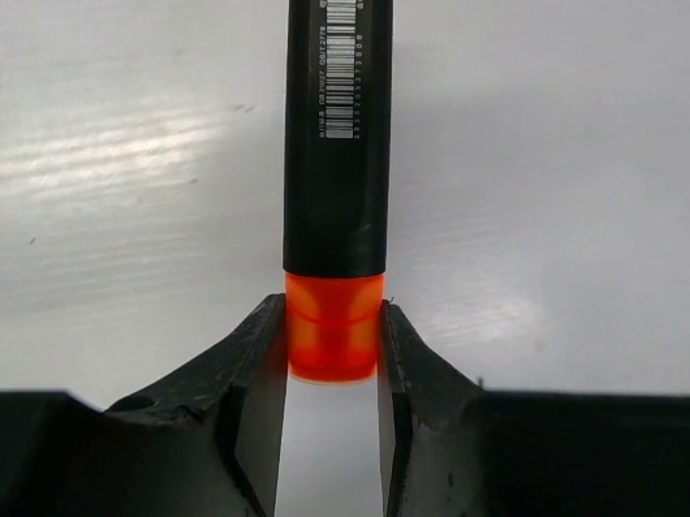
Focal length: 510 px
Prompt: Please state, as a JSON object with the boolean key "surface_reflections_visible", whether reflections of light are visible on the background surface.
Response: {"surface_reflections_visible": true}

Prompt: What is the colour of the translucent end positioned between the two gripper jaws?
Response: Bright orange-red

Prompt: Who is nearer to the camera, the spot at pixel x=271, y=377 or the spot at pixel x=663, y=309?
Response: the spot at pixel x=271, y=377

Prompt: the spot at pixel x=158, y=427 or the spot at pixel x=306, y=284 nearer to camera
Response: the spot at pixel x=158, y=427

Prompt: The spot at pixel x=376, y=102 to the short black highlighter near x=337, y=120, how far? A rough figure will do.
Response: 11 millimeters

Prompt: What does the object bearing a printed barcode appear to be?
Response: It appears to be a highlighter or a similar marker pen.

